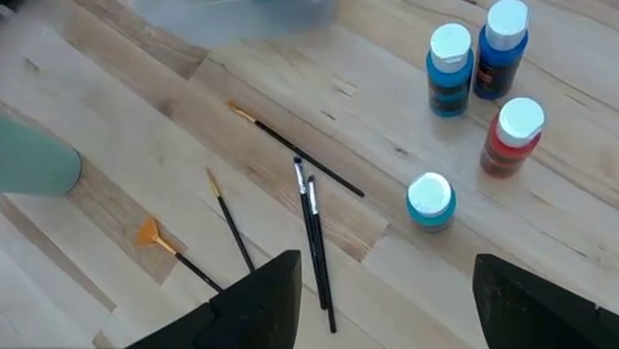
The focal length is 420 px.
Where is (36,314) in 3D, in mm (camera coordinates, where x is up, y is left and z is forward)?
(-146, 282, 452)

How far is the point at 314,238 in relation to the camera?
37.1 cm

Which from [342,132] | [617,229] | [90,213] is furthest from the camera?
[90,213]

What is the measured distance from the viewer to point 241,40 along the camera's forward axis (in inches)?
17.84

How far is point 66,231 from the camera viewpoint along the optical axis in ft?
1.52

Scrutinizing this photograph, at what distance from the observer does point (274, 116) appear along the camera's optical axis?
0.42 meters

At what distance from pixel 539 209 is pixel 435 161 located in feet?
0.31

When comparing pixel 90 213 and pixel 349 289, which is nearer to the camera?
pixel 349 289

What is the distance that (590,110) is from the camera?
0.33 metres

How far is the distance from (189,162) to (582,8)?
393mm

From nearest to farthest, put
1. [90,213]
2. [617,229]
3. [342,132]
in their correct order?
[617,229]
[342,132]
[90,213]

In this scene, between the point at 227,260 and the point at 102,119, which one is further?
the point at 102,119

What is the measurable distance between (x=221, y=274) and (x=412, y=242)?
0.18 meters

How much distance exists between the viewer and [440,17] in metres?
0.39

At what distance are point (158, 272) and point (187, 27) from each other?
247mm

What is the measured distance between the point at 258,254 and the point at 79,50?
1.099 ft

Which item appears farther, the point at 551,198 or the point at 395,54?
the point at 395,54

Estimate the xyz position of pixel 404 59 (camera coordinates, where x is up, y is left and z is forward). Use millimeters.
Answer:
(107, -90, 390)

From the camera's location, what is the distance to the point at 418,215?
0.892 ft

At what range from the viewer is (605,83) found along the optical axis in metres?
0.33

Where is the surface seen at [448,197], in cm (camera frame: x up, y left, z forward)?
(-1.4, -8.7, 25.2)

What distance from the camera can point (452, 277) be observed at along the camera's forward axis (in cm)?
33.1

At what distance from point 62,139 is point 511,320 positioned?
0.53 metres
